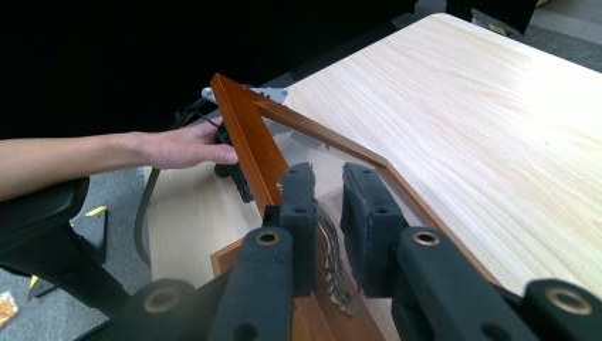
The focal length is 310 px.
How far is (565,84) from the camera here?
0.384m

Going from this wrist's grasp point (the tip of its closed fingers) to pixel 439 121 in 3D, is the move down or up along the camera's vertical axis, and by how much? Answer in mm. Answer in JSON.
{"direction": "up", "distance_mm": 71}

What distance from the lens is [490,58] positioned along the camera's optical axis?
45.2 centimetres

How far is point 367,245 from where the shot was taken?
0.262 feet

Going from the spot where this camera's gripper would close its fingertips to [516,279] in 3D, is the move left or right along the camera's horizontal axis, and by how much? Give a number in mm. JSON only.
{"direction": "right", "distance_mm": 180}

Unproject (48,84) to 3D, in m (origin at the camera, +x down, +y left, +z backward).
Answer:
(-0.195, 0.572, -0.696)

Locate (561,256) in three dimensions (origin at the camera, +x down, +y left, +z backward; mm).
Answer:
(76, -229, -269)

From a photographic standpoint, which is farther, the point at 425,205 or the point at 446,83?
the point at 446,83

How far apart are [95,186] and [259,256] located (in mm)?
2005

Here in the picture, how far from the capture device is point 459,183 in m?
0.340

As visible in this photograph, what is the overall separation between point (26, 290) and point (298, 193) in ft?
6.046

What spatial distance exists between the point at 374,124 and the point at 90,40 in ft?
2.206

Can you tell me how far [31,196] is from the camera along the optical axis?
371 mm

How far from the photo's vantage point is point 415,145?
1.281 ft

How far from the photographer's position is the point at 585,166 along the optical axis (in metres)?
0.312

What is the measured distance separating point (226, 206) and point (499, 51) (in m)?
0.457

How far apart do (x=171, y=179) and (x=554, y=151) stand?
50.3 cm

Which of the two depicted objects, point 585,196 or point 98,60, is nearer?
point 585,196

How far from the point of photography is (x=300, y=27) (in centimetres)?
95.1

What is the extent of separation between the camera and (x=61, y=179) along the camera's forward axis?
37.5 cm

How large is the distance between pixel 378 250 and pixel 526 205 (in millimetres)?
305

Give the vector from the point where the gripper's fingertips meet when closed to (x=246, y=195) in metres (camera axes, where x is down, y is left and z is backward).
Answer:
(0.022, 0.070, -0.238)

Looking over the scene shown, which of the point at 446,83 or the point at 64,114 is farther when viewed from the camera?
the point at 64,114

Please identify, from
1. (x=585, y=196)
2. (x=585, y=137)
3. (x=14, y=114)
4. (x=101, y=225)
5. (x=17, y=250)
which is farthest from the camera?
(x=101, y=225)

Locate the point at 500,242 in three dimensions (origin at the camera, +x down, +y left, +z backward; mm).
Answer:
(68, -189, -290)

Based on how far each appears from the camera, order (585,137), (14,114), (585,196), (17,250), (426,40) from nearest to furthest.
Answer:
1. (585,196)
2. (585,137)
3. (17,250)
4. (426,40)
5. (14,114)

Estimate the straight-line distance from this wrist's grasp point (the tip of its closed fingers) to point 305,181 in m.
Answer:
0.017
